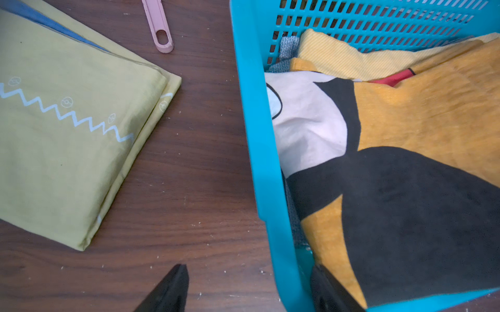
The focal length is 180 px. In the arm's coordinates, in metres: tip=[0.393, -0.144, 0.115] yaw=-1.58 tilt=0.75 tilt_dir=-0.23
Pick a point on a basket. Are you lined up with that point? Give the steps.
Basket: pixel (412, 25)
Going straight down, the gripper lands at: (231, 235)
Gap right in the picture ≈ 0.194 m
Gap up in the picture ≈ 0.218 m
Picture right, in the arm's axes = (cos(yaw), sin(yaw)) = (cos(-1.58), sin(-1.58)) = (-0.009, -1.000)
Picture up, in the arm's axes = (-sin(yaw), cos(yaw)) = (1.000, -0.009)
Move = gap right × picture right + gap up × picture up = 0.194 × (-0.009, -1.000) + 0.218 × (1.000, -0.009) = (0.216, -0.196) m
New position = tip + move = (0.393, -0.144) + (0.216, -0.196) = (0.609, -0.340) m
Length of the move = √(0.216² + (-0.196)²) = 0.292 m
Lined up (within 0.02 m)? 0.292 ≥ 0.02, so no
